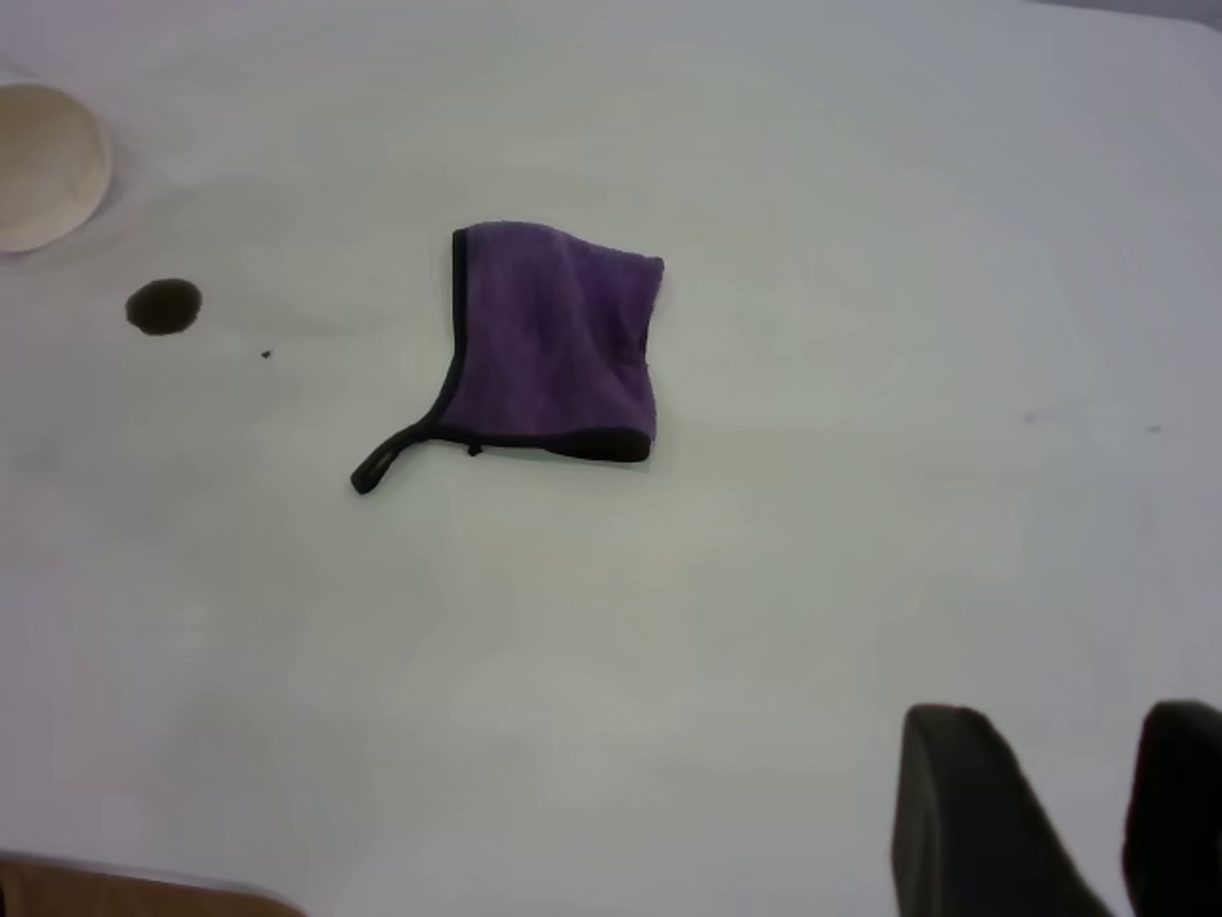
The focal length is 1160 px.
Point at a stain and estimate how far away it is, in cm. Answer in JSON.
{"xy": [163, 306], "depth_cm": 58.6}
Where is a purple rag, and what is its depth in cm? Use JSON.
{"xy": [548, 373], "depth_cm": 56.1}
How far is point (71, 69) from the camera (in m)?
0.674
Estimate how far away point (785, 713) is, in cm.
48.4
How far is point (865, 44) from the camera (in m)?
0.706
